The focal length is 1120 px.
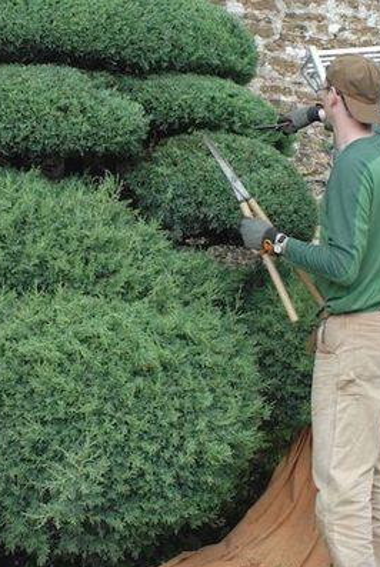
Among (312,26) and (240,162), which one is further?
(312,26)

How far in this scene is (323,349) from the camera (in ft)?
12.8

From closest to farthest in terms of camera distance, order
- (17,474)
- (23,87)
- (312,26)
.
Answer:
(17,474) < (23,87) < (312,26)

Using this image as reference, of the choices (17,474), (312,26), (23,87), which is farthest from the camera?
(312,26)

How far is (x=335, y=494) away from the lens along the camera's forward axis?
12.4 ft

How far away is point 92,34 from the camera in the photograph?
14.6ft

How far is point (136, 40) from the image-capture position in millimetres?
4501

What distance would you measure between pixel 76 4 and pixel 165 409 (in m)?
1.72

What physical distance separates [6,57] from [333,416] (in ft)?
6.81

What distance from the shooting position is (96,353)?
3.75 m

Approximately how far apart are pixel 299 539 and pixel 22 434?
128cm

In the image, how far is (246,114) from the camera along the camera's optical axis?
472 cm

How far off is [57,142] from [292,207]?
39.1 inches

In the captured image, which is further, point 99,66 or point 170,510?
point 99,66

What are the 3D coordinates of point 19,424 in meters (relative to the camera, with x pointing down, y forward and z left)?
(0.47, 3.69, 0.56)

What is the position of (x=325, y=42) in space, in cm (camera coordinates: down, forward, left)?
(-146, 679, -82)

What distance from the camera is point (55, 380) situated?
3.68 m

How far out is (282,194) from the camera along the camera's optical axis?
4.57 metres

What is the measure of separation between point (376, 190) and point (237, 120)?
1.17m

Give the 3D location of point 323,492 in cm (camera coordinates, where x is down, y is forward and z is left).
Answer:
(71, 381, -45)

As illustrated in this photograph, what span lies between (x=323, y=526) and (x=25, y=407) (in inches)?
42.9

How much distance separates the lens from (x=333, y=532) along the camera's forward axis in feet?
12.4

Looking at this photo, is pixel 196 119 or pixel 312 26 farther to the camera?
pixel 312 26
